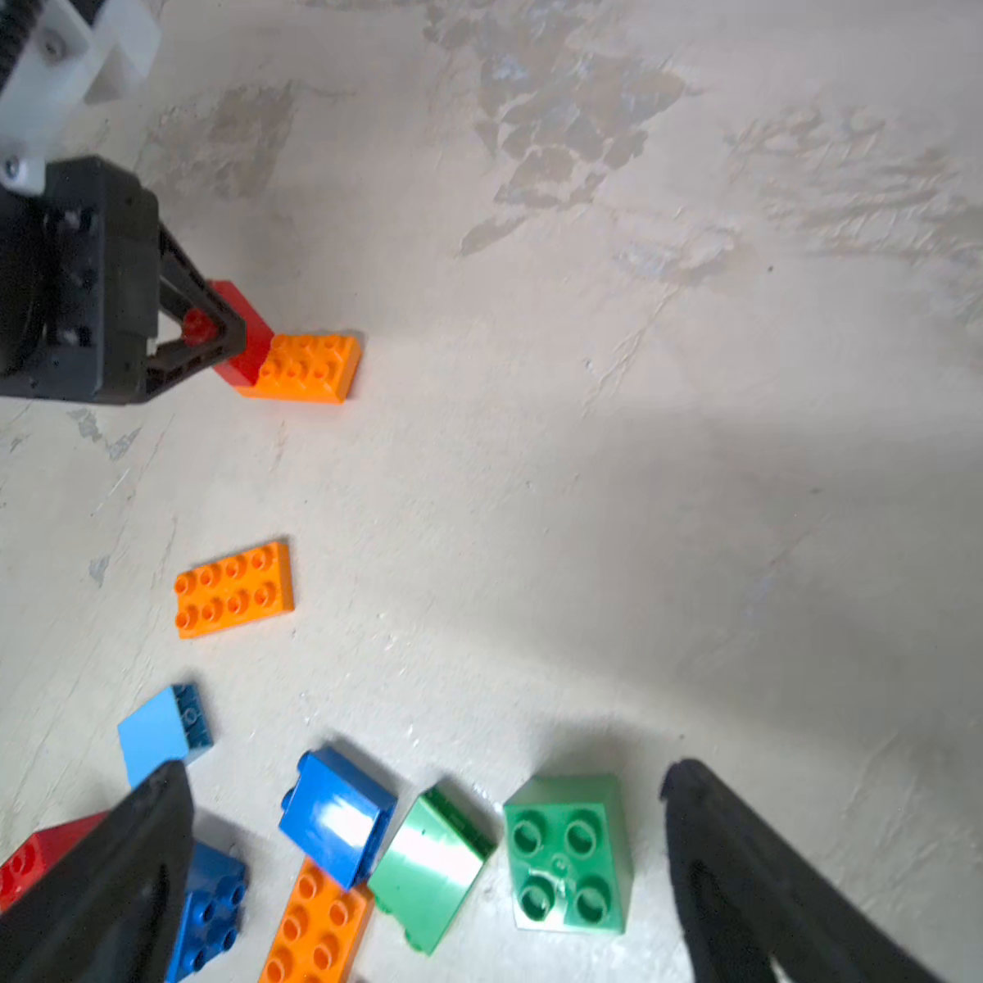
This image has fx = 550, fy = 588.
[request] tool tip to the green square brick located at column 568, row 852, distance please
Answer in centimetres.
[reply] 9.7cm
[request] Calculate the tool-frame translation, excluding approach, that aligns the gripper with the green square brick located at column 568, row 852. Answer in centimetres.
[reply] 4.1cm to the right and 7.8cm down
